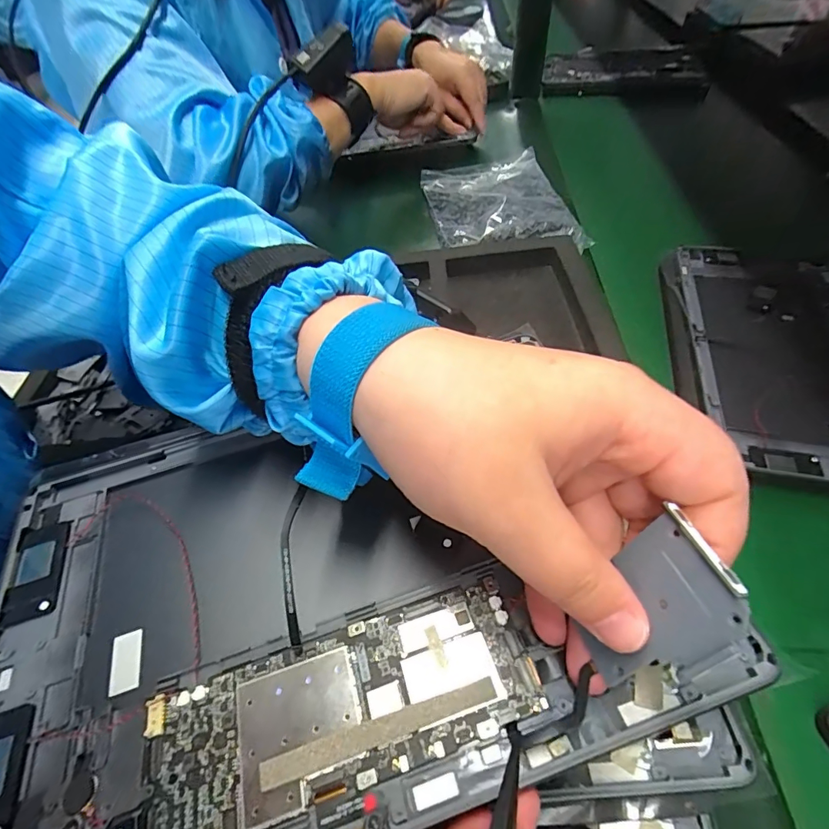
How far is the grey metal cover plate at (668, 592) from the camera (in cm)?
12.1
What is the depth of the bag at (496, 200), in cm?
52.1
